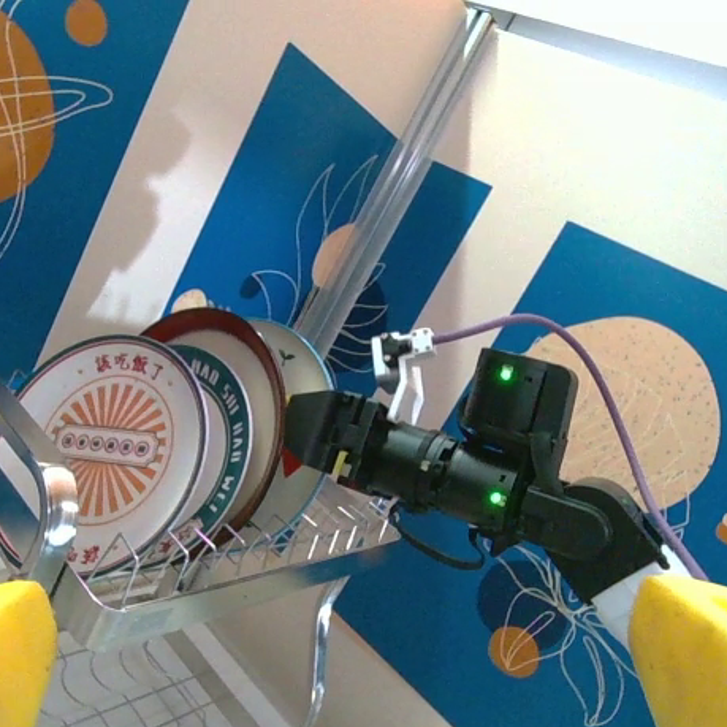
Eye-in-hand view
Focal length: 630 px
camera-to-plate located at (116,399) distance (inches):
18.1
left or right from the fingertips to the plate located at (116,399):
left
